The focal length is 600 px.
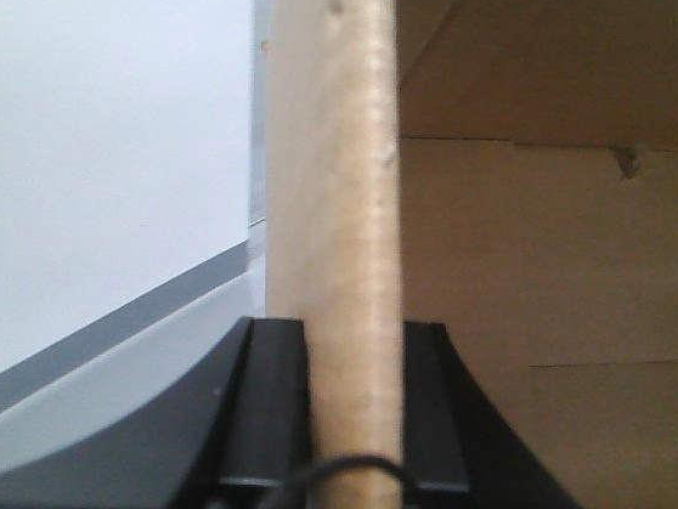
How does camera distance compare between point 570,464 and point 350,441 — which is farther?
point 570,464

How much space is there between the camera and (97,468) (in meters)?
0.06

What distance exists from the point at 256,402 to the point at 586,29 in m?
0.24

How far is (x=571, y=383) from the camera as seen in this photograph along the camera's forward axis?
1.168 ft

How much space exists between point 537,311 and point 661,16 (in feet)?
0.56

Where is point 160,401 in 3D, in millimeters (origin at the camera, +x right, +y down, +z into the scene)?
(-24, 20, 82)

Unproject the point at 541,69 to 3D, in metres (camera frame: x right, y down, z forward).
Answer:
(0.097, -0.089, 0.291)

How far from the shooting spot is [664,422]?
0.37 meters

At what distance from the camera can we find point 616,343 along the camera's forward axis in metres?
0.37

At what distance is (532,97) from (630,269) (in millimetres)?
136

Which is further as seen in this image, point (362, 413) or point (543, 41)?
point (543, 41)

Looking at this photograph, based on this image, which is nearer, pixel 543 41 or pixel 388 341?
pixel 388 341

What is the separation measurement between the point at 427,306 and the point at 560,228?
0.326 ft

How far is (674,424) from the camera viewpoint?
0.37 m

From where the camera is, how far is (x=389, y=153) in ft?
0.28

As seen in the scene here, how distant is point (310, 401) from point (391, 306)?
0.02 metres

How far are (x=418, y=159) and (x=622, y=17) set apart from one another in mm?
140

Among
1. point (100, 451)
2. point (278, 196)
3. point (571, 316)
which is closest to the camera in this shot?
point (100, 451)

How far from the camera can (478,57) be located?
0.27 m

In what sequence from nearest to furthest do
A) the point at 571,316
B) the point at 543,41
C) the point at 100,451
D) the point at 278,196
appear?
the point at 100,451, the point at 278,196, the point at 543,41, the point at 571,316

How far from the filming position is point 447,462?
0.08 metres

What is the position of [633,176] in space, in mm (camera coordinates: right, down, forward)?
(192, -51, 399)

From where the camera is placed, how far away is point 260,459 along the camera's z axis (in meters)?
0.07
